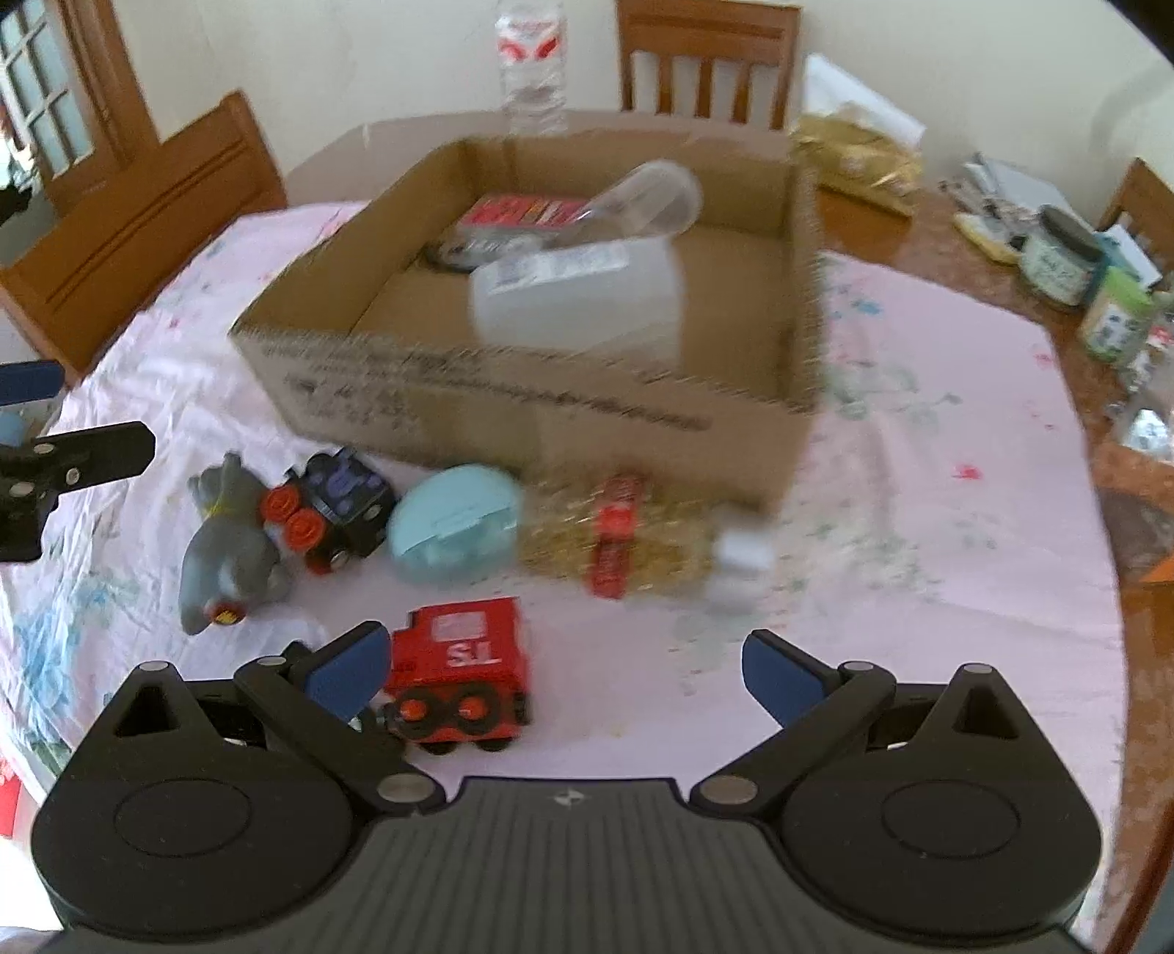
- Which is nearer to us in this shot, the bottle or the egg?
- The bottle.
- width of the egg, in mm?
- About 56 millimetres.
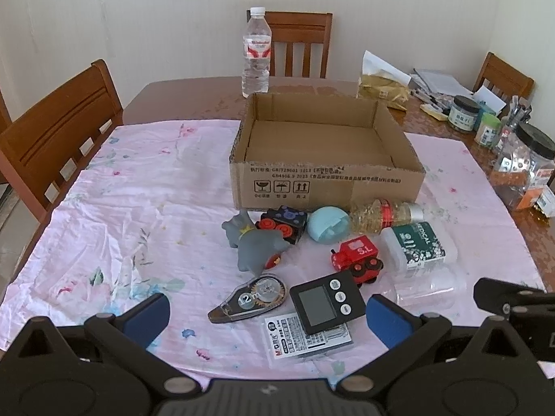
- Which is nearer to us in this shot, the open cardboard box located at 327,184 or the black timer?
- The black timer.
- width of the blue egg, in mm?
- About 55 millimetres.
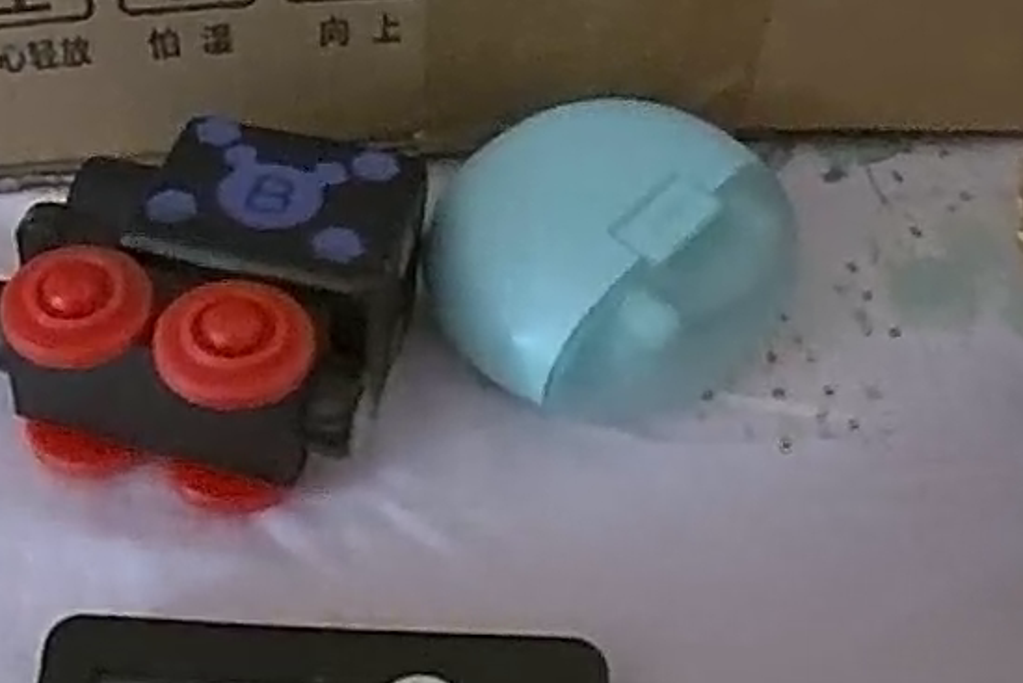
- width of the black toy engine, in mm?
- About 50 millimetres.
